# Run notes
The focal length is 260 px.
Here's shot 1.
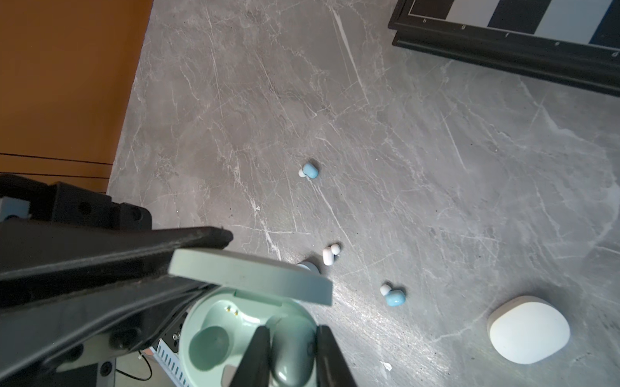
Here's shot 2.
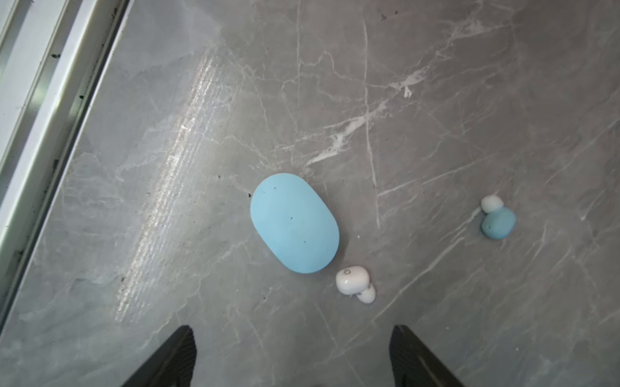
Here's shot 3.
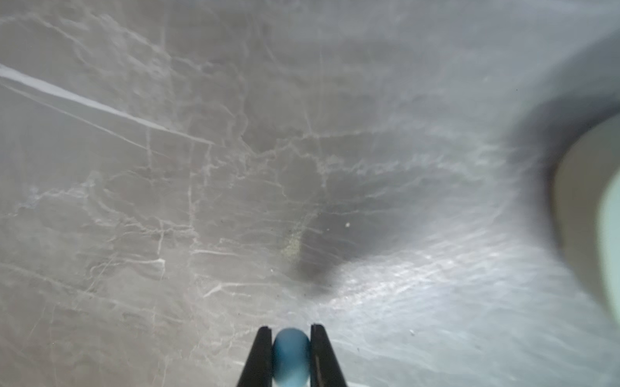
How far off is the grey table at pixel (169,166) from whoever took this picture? Approx. 0.115 m.
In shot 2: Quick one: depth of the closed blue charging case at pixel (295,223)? Approx. 0.150 m.
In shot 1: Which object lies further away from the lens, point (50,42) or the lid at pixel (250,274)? Point (50,42).
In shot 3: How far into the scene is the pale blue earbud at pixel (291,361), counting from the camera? Approx. 0.086 m.
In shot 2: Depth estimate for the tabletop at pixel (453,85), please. Approx. 0.193 m.
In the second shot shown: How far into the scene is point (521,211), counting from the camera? Approx. 0.197 m.
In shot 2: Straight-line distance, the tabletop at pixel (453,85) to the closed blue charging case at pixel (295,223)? Approx. 0.148 m.
